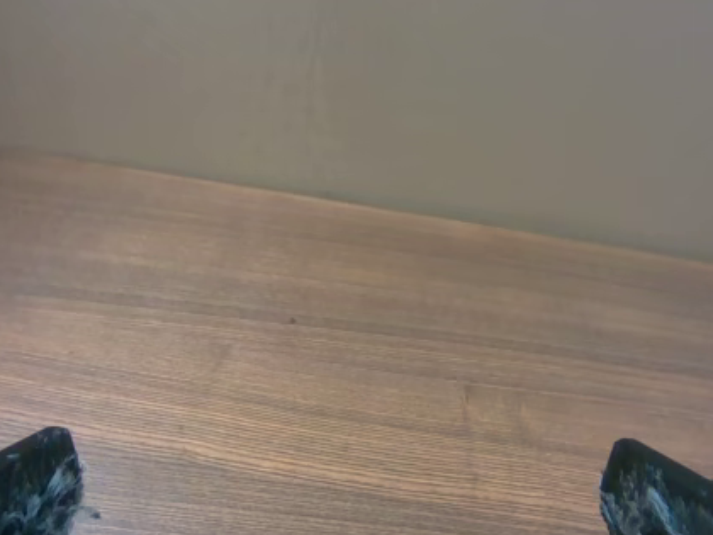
Question: What distance is the spot at pixel 150,534 from the camera at, in centimetres? Just the number.
Answer: 25.4

Question: How far from the camera would you say the spot at pixel 583,371 is, in centimetres? Just the number.
Answer: 41.6

Question: What distance separates the spot at pixel 362,216 from the camera, in centimetres? Just the number.
Answer: 59.8

Question: Depth reading at the spot at pixel 528,21, in centimetres? Just the number.
Answer: 53.4

Question: If I'm looking through this camera, how far away is the spot at pixel 640,163, in centimetres? Just the number.
Answer: 59.6

Question: Which lies at a shorter distance from the camera: the spot at pixel 128,345 or the spot at pixel 659,279?
Answer: spot at pixel 128,345

